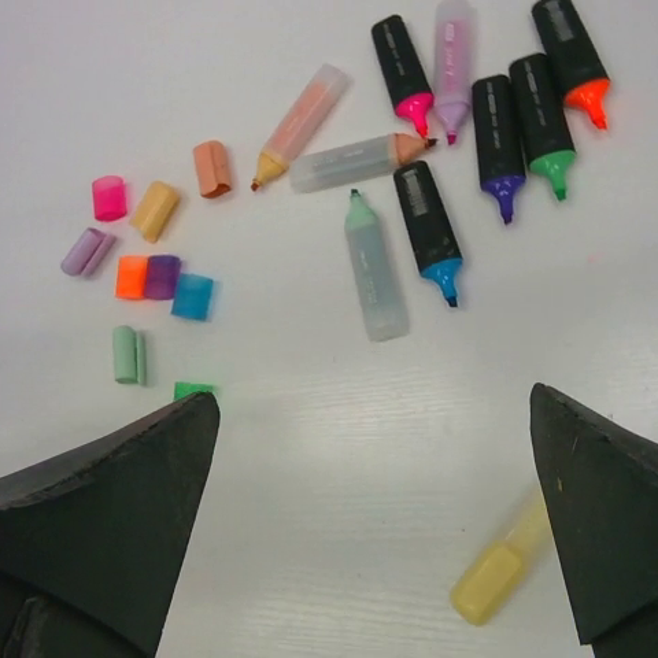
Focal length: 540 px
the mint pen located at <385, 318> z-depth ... 339 mm.
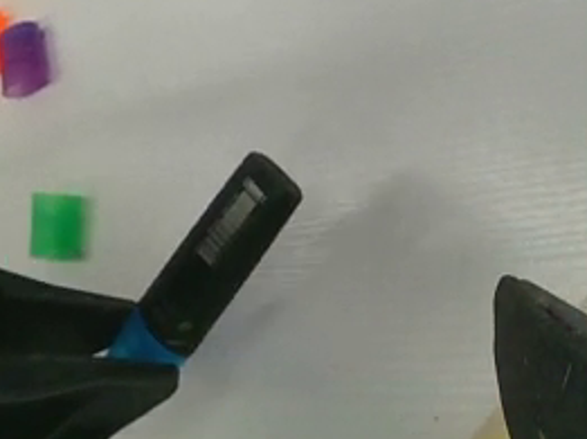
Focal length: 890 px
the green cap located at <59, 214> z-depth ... 403 mm.
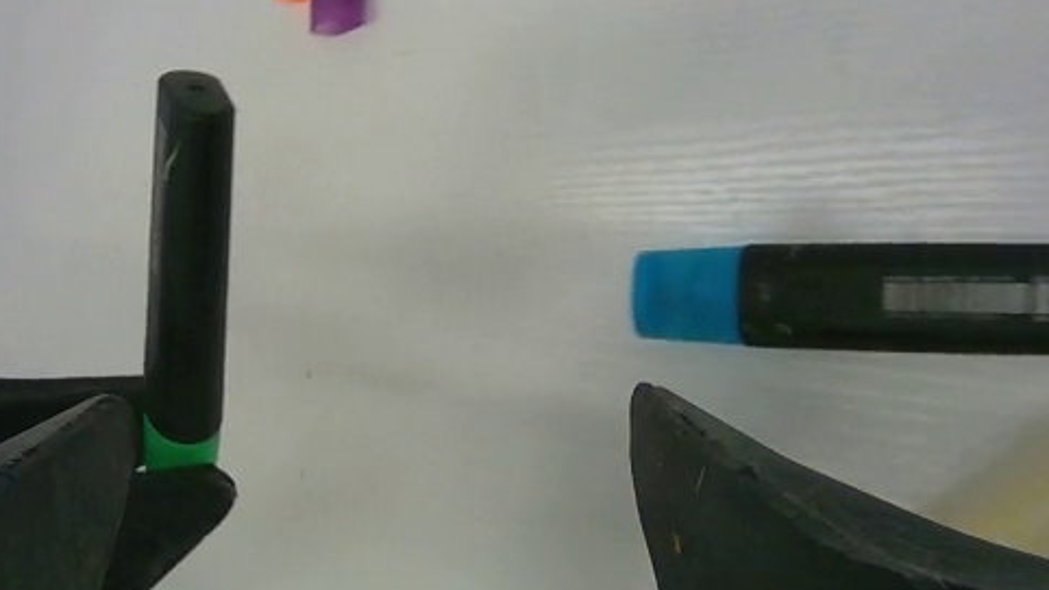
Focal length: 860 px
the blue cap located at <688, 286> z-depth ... 235 mm.
